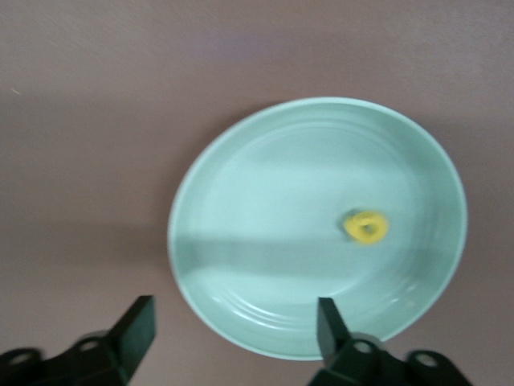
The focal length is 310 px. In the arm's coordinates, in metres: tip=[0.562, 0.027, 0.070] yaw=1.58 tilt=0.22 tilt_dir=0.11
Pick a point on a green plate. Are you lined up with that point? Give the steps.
Green plate: at (266, 201)
Where the gripper would land: (241, 245)
Gap right in the picture ~ 0.019 m
Gap up in the picture ~ 0.035 m
Picture right, in the arm's axes = (cos(yaw), sin(yaw)) = (cos(1.58), sin(1.58)) = (-0.009, 1.000)
Picture up, in the arm's axes = (-sin(yaw), cos(yaw)) = (-1.000, -0.009)
Move = gap right * picture right + gap up * picture up = 0.019 * (-0.009, 1.000) + 0.035 * (-1.000, -0.009) = (-0.035, 0.019) m
Goal = tip + move = (0.562, 0.027) + (-0.035, 0.019) = (0.527, 0.046) m
Distance to move = sqrt((-0.035)**2 + 0.019**2) = 0.040 m
Lined up (within 0.02 m)? 0.040 >= 0.02, so no
